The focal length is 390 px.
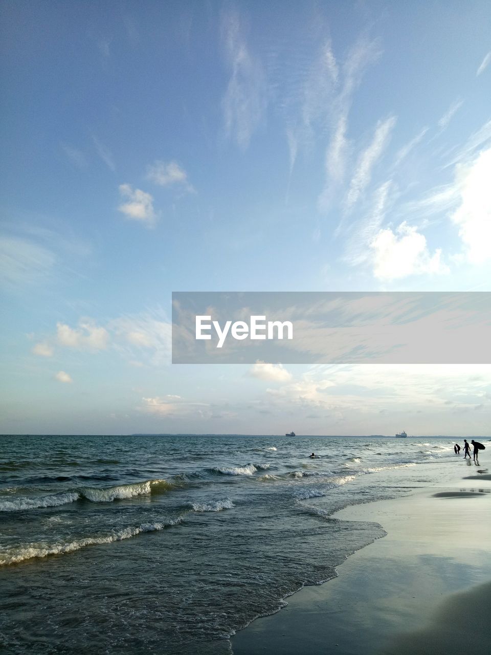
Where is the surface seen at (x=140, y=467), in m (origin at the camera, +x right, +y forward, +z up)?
(-8.75, 32.66, -11.64)

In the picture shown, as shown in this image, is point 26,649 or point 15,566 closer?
point 26,649

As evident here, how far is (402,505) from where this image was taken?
1541cm

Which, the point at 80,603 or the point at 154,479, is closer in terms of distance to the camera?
the point at 80,603

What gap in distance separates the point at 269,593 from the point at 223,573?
4.78 ft

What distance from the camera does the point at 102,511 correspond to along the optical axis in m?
15.1

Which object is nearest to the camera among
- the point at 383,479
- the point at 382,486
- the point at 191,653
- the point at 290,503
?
the point at 191,653

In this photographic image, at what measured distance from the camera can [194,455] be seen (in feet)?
156

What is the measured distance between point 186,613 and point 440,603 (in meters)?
4.06

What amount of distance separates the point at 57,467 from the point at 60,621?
1120 inches

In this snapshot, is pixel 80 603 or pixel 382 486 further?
pixel 382 486

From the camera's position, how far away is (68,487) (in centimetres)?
2122

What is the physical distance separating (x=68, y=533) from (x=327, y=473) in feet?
73.0

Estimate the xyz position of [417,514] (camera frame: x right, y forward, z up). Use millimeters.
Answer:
(5898, 13484, -6408)

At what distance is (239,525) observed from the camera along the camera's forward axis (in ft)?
41.2

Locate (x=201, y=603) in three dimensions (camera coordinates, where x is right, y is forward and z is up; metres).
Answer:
(-0.76, 6.74, -4.74)

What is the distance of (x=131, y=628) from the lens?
5.91 m

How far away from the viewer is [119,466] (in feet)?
109

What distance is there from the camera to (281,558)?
912 cm

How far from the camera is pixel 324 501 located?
17250 millimetres

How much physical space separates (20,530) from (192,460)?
3071 cm

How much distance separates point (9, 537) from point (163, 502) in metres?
6.92

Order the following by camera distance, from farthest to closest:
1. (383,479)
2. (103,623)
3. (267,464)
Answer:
(267,464) → (383,479) → (103,623)
